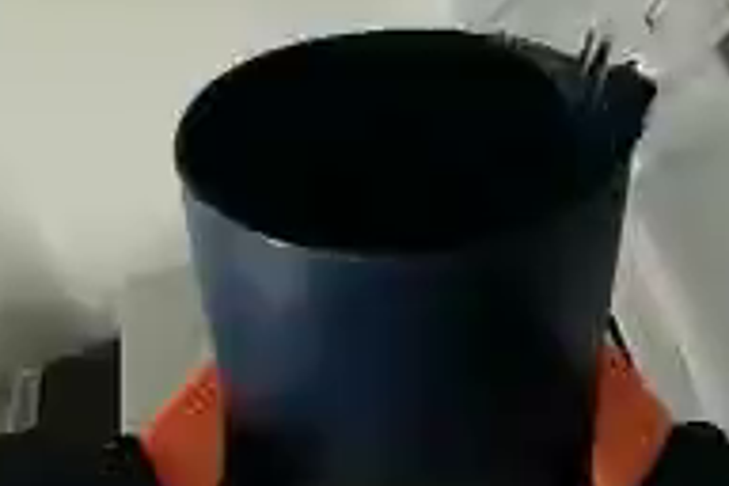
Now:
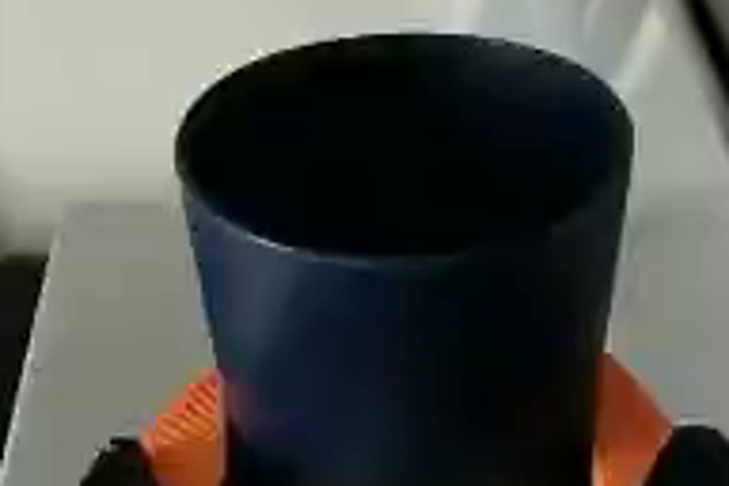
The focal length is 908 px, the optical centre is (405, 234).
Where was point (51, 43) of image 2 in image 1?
[71, 137]
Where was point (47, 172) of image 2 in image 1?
[105, 258]
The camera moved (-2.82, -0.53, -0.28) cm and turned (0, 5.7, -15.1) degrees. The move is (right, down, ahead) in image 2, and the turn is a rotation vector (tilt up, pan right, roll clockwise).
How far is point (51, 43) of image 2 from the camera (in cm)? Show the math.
Same point in image 1: (71, 137)
Lens distortion: small
Corrected for the turn = (71, 137) rotated by (0, -5.7, 15.1) degrees = (4, 34)
Disparity in x = 4 - 51 = -47 px
Pixels from centre = 4 - 405 = -401 px
Depth = (focal length * move right - pixels from centre * move ahead) / disparity = (908 * (-2.82) - (-401) * (-0.28)) / (-47) = (-2560.56 - 112.28) / (-47) = -2672.84 / (-47) = 56.9 cm
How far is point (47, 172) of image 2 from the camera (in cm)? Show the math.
Same point in image 1: (105, 258)
Lens distortion: small
Corrected for the turn = (105, 258) rotated by (0, -5.7, 15.1) degrees = (6, 165)
Disparity in x = 6 - 47 = -41 px
Pixels from centre = 6 - 405 = -399 px
Depth = (focal length * move right - pixels from centre * move ahead) / disparity = (908 * (-2.82) - (-399) * (-0.28)) / (-41) = (-2560.56 - 111.72) / (-41) = -2672.28 / (-41) = 65.2 cm
